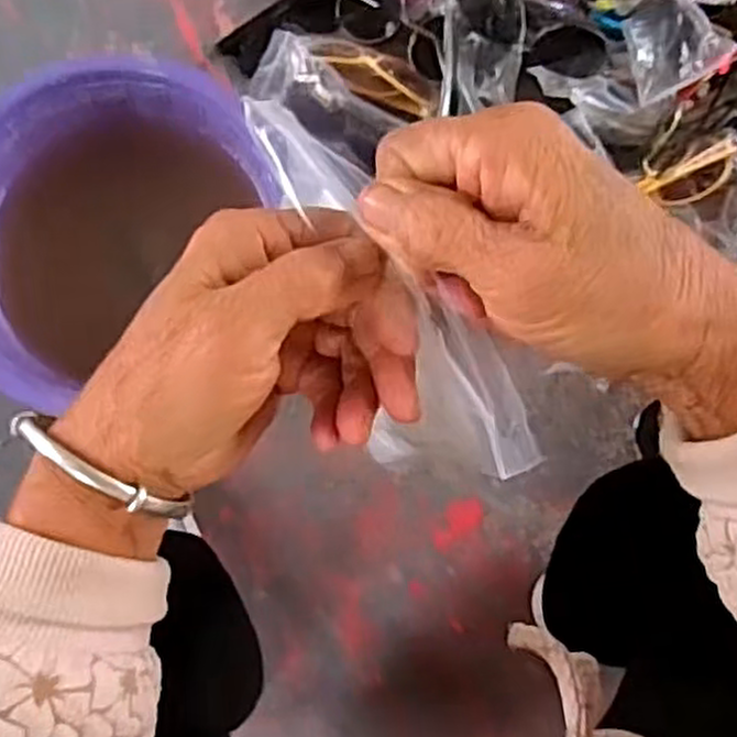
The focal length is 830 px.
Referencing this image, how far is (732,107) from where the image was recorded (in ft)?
2.428

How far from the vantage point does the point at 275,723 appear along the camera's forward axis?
687 mm

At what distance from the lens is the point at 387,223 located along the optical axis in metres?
0.240

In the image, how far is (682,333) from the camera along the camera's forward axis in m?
0.225

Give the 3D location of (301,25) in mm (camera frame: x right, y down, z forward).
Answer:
(-64, -324, 795)

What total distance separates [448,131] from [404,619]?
0.562m

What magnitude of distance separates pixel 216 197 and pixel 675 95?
0.399m

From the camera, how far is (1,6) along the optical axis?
80.4 centimetres

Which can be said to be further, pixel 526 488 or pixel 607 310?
pixel 526 488

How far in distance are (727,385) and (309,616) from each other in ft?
1.770

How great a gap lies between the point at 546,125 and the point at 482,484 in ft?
1.758

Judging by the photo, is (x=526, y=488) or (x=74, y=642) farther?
(x=526, y=488)

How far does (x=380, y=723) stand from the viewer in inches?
27.52

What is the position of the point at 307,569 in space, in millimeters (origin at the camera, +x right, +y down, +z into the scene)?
(-54, 175, 719)

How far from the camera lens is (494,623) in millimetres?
714

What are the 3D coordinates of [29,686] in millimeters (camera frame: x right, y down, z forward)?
(-93, 87, 224)

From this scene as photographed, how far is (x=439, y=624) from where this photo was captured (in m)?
0.718

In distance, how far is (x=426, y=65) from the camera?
775mm

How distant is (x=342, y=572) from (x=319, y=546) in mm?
30

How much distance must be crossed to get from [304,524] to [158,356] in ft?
1.670

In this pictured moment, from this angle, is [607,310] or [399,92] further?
[399,92]
